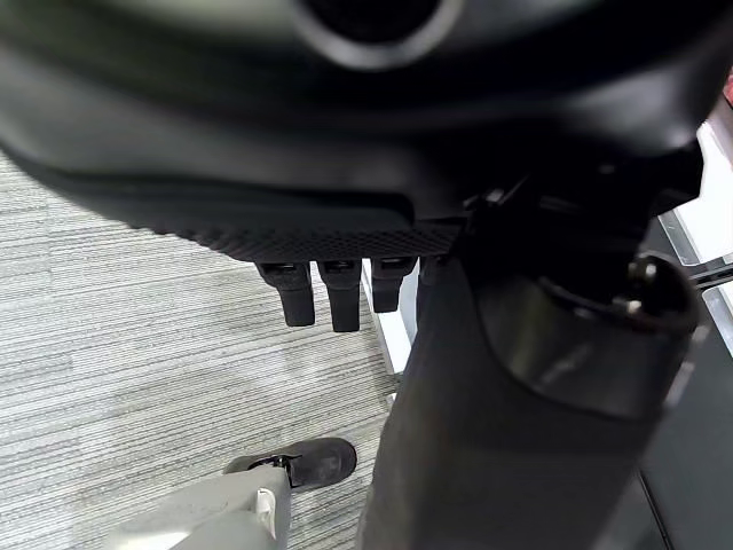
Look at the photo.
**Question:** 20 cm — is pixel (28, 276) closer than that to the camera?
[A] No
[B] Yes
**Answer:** [A] No

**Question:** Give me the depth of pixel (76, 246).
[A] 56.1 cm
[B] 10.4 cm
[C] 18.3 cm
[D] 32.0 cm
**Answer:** [A] 56.1 cm

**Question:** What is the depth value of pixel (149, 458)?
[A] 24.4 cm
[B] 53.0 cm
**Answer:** [B] 53.0 cm

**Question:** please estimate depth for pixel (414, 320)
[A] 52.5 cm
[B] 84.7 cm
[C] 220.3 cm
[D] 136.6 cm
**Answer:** [A] 52.5 cm

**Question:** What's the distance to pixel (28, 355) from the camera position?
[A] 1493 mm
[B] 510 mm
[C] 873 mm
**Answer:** [B] 510 mm

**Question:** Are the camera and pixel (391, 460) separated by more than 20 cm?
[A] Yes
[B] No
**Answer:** [B] No

